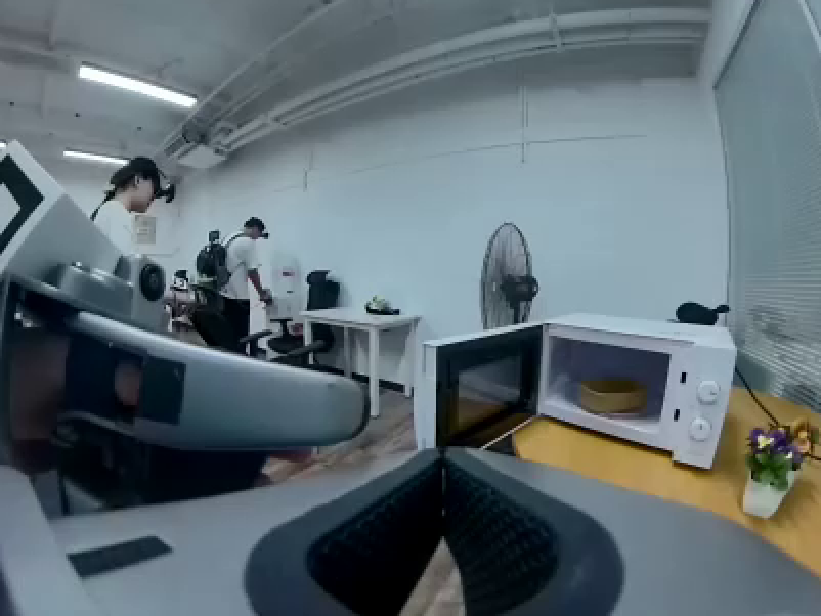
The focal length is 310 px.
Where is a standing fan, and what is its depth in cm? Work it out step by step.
Position in the image: (506, 269)
Edges: (482, 275), (533, 275)
Size in pixels = 533 - 482 = 51 px
Real size ≈ 31.0 cm
Distance = focal length * real size / size in pixels = 310 * 31.0 / 51 = 188.4 cm
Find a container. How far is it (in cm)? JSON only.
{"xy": [615, 396], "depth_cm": 63.5}
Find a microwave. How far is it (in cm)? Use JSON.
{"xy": [684, 381], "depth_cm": 50.7}
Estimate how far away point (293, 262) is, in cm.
318.9
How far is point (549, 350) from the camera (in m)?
0.73
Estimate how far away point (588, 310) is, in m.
2.01
